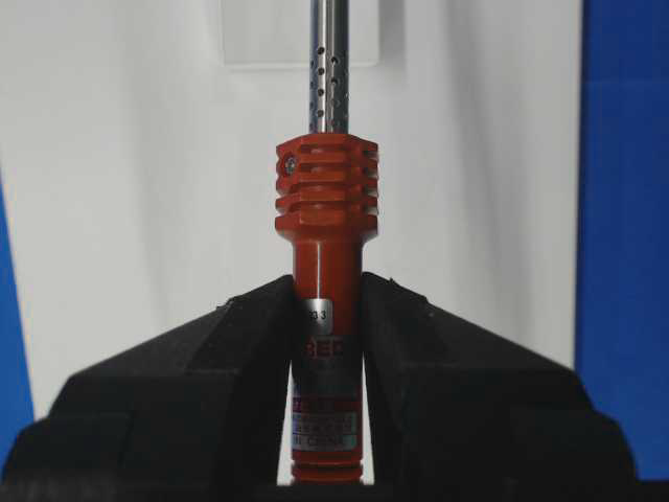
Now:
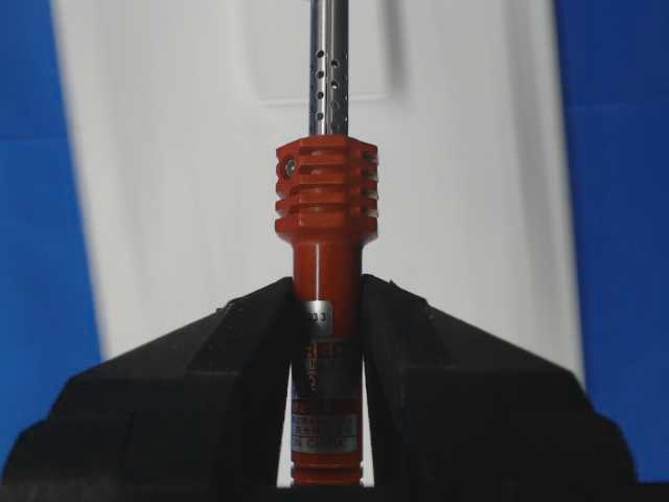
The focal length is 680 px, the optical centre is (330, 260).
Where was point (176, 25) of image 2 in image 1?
out of view
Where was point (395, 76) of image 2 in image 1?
[384, 42]
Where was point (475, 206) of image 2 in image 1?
[471, 199]
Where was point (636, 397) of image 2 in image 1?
[639, 415]
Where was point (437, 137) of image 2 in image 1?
[431, 116]
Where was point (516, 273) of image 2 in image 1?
[515, 277]
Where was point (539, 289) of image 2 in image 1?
[540, 295]
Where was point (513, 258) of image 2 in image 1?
[512, 260]
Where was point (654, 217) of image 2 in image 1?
out of view
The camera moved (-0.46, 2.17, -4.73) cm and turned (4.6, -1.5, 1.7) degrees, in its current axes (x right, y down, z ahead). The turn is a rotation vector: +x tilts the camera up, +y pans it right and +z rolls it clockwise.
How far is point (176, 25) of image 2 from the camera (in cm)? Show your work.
Match in image 1: out of view, so can't triangulate
Depth ≈ 30.1 cm
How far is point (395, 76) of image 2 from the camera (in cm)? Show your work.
Match in image 1: (384, 42)
Lens distortion: small
With the camera's turn undone = (384, 42) rotated by (-4.6, 1.5, -1.7) degrees = (395, 99)
Parallax in y = 99 - 76 = 23 px
Pixels from centre = 99 - 260 = -161 px
Depth = (focal length × move down - pixels from centre × move ahead) / parallax = (680 × 2.17 - (-161) × (-4.73)) / 23 = (1475.6 - 761.53) / 23 = 714.07 / 23 = 31.0 cm
